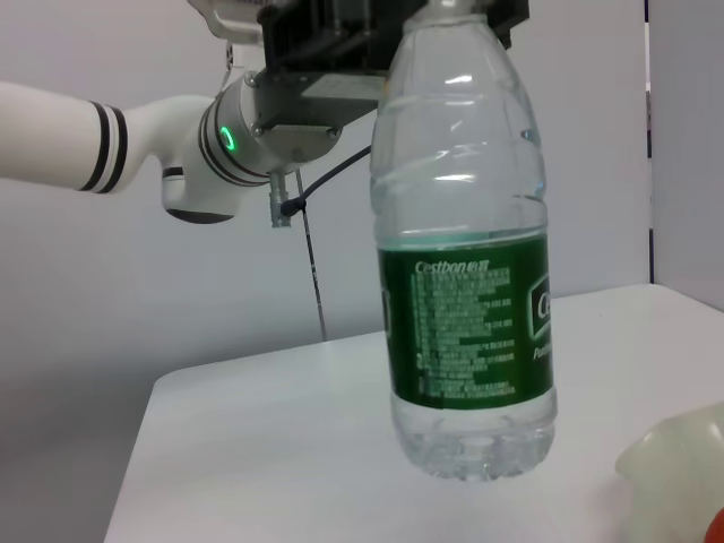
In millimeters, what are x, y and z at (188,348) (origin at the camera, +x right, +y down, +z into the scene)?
(-205, 85, 774)

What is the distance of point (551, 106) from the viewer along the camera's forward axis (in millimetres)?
778

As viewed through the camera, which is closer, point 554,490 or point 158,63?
point 554,490

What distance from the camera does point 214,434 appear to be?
0.61 metres

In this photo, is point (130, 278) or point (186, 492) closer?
point (186, 492)

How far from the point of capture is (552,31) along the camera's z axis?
754 millimetres

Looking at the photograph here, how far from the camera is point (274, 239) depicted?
779 mm

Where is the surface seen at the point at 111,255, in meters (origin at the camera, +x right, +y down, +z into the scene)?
(-0.276, -0.019, 0.735)

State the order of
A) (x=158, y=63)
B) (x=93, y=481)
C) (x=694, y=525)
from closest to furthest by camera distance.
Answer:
1. (x=694, y=525)
2. (x=158, y=63)
3. (x=93, y=481)

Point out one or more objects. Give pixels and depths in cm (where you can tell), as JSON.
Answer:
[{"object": "bottle", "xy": [471, 283]}, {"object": "plate", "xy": [678, 465], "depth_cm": 41.6}, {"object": "desk", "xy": [260, 453], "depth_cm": 56.6}]

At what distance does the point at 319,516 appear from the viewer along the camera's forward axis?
473 mm

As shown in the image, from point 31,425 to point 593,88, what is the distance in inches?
28.73

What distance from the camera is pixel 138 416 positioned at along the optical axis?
0.78 meters

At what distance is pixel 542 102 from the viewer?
77.5 centimetres

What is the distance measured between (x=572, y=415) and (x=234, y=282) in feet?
1.31

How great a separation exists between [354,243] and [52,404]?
37.8cm

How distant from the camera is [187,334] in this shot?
0.77 m

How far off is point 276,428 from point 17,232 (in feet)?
1.14
